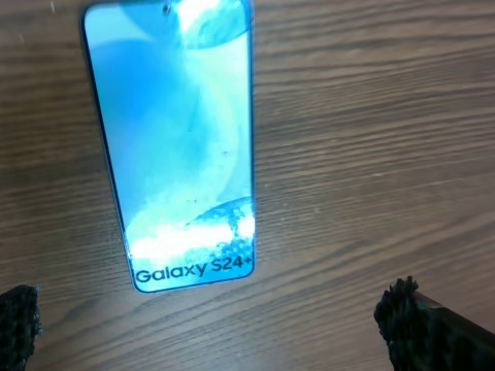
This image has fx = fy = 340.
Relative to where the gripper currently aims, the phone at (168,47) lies 1 centimetre to the left and 6 centimetres up.
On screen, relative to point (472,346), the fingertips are higher.
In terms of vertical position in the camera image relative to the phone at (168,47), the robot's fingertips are further down.
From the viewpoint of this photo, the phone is 15 centimetres away.
